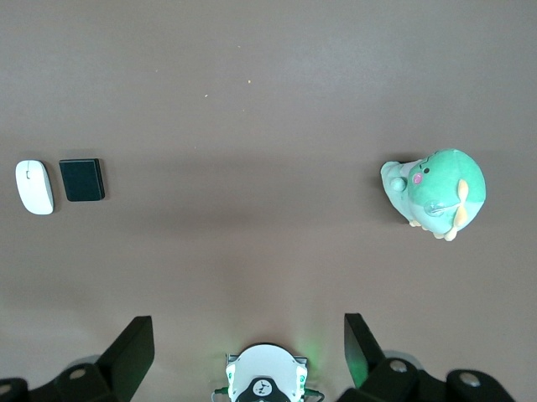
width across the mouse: 0.064 m.
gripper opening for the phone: 0.078 m.
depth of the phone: 0.631 m.
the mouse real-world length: 0.113 m.
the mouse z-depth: 0.640 m.
